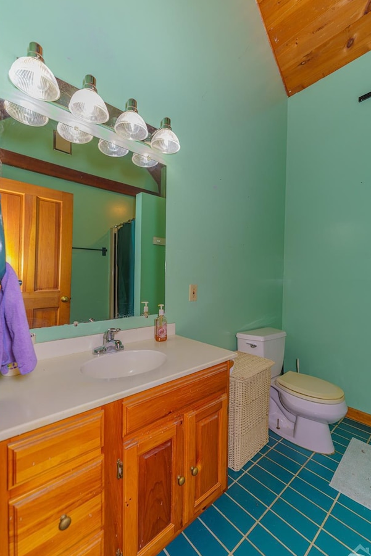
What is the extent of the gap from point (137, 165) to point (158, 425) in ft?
4.50

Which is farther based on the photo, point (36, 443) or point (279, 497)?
point (279, 497)

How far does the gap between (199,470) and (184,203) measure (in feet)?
5.06

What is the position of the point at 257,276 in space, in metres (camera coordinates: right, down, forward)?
(0.67, -0.01, 2.28)

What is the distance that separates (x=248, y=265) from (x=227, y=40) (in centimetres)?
171

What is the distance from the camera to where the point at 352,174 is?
2156 millimetres

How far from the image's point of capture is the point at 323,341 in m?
2.29

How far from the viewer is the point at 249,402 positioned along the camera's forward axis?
157cm

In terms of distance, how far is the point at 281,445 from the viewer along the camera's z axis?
1.76 m

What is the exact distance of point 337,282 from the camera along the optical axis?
2214 mm

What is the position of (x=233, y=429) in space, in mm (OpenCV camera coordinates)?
(304, 978, 1535)

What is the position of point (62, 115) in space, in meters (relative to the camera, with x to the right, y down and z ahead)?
(-0.58, -0.77, 1.15)

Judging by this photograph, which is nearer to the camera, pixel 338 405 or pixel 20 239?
pixel 20 239

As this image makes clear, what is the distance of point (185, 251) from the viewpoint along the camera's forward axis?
1676mm

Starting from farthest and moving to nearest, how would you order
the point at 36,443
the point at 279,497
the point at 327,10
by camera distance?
the point at 327,10, the point at 279,497, the point at 36,443

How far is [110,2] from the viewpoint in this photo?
1.27 m

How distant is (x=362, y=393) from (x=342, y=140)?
222cm

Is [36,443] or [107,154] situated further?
[107,154]

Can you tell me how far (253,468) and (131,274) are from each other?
1.47m

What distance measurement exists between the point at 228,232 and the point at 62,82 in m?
1.37

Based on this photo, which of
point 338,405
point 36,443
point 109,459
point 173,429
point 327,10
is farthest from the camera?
point 327,10

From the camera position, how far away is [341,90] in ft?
7.29

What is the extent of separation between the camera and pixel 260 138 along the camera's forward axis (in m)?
2.29
